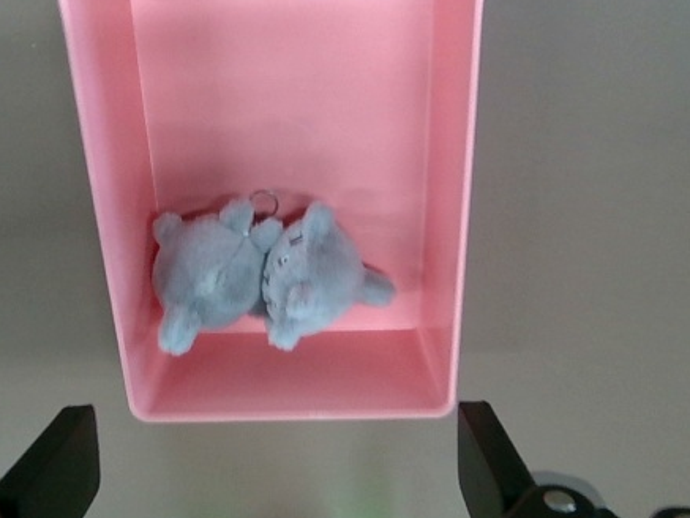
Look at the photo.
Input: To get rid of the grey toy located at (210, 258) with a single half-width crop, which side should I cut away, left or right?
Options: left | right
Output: left
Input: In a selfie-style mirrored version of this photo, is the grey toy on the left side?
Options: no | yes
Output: no
